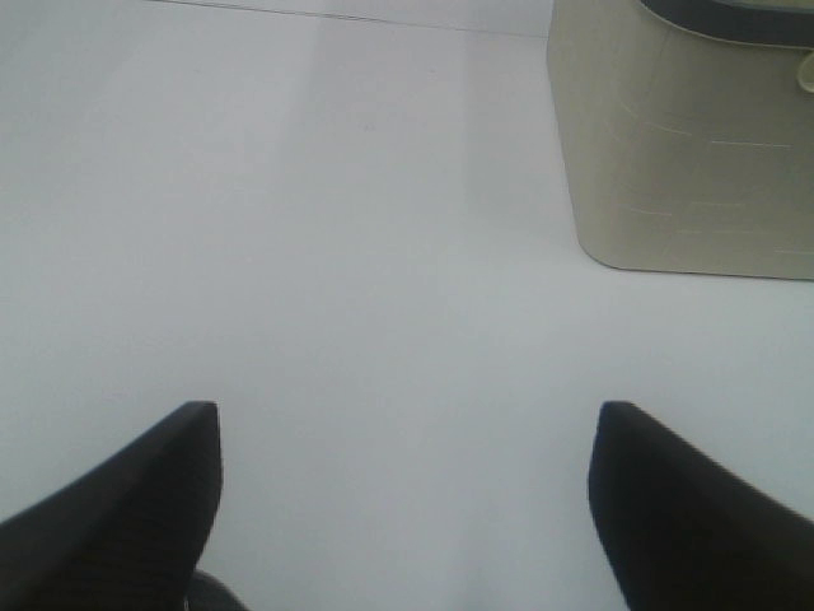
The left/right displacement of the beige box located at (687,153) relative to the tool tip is 17.1 cm right.
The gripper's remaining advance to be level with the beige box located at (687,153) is 27.5 cm.
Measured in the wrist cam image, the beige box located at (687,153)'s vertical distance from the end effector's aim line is 0.9 cm up.
